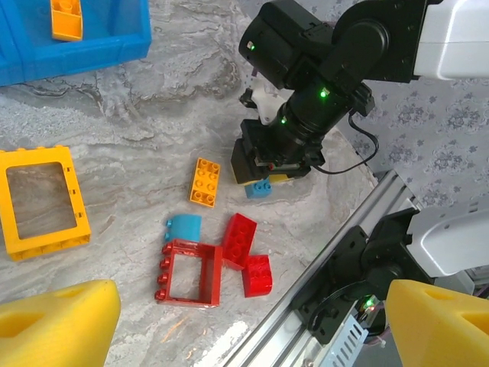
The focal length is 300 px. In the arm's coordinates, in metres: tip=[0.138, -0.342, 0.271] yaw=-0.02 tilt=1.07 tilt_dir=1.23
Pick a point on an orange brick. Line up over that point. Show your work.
Orange brick: at (203, 183)
Where the gripper would land: (120, 339)
Error right in the picture ≈ 0.058 m
Error up in the picture ≈ 0.176 m
Picture right, in the arm's axes = (cos(yaw), sin(yaw)) = (cos(-0.02), sin(-0.02)) = (1.000, -0.020)
Picture up, in the arm's axes = (-sin(yaw), cos(yaw)) = (0.020, 1.000)
Move = error right * picture right + error up * picture up = 0.058 * (1.000, -0.020) + 0.176 * (0.020, 1.000) = (0.062, 0.175) m
Goal = tip + move = (0.138, -0.342) + (0.062, 0.175) = (0.200, -0.167) m
Length of the move = sqrt(0.062^2 + 0.175^2) = 0.186 m
Lined up before moving (within 0.02 m)? 0.186 >= 0.02, so no
